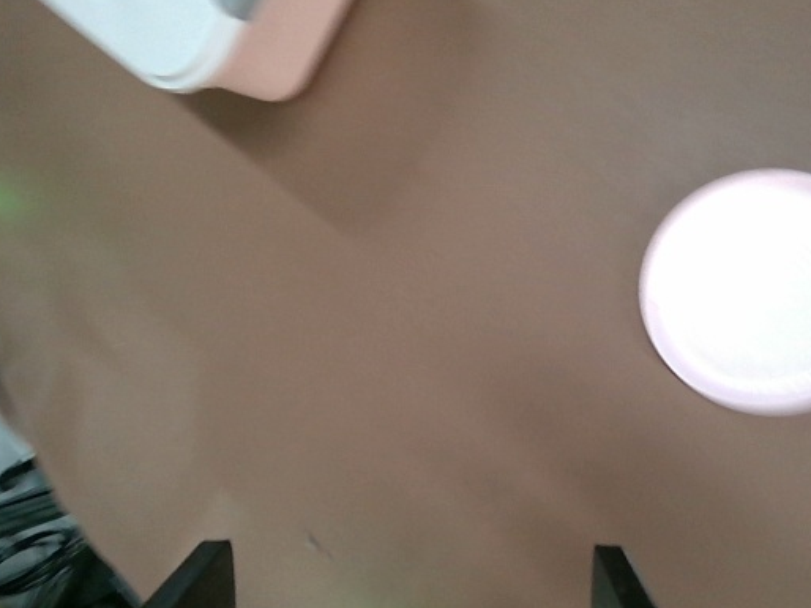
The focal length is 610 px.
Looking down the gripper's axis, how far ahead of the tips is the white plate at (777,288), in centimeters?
approx. 32.4 centimeters
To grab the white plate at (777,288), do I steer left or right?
right
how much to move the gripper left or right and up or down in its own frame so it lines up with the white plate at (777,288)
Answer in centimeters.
right: 26.5 centimeters, up: 6.1 centimeters
